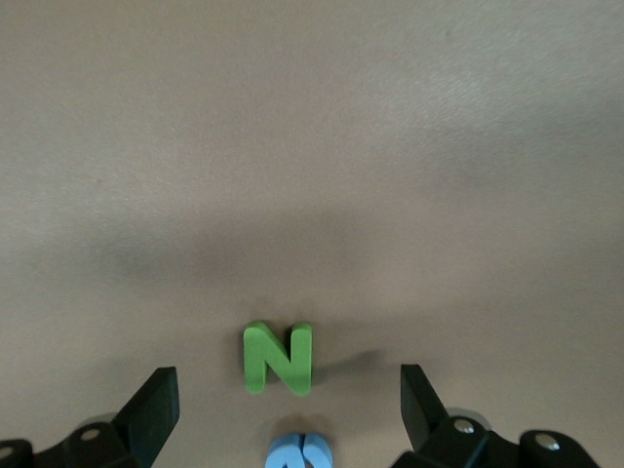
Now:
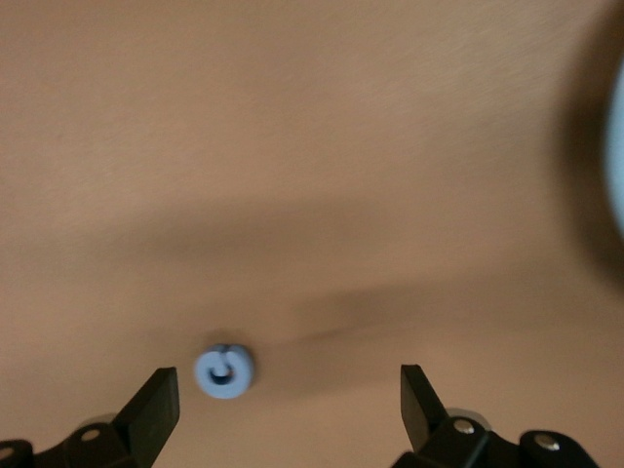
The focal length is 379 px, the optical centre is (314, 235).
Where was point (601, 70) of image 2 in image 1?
out of view
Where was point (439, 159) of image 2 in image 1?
[573, 207]
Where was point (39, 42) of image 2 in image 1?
[81, 72]
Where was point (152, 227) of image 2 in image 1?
[214, 292]
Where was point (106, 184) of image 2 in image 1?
[158, 241]
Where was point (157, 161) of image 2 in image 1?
[223, 212]
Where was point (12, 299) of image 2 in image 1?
[33, 381]
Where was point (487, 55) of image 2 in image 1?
out of view
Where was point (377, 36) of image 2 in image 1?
[502, 61]
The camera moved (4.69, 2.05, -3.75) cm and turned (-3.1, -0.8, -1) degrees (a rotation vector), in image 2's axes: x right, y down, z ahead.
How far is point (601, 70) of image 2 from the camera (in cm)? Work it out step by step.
Match in image 1: out of view, so can't triangulate
Estimated depth ~ 17.5 cm
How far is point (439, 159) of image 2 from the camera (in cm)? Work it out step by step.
Match in image 1: (573, 207)
Lens distortion: small
Corrected for the turn = (573, 207) rotated by (3.1, 0.8, 1) degrees = (583, 191)
Shift in x = 583 - 439 = 144 px
Pixels from centre = 583 - 314 = 269 px
Depth = (focal length * move right - pixels from centre * move ahead) / shift = (379 * 4.69 - 269 * (-3.75)) / 144 = (1777.51 - (-1008.75)) / 144 = 2786.26 / 144 = 19.3 cm
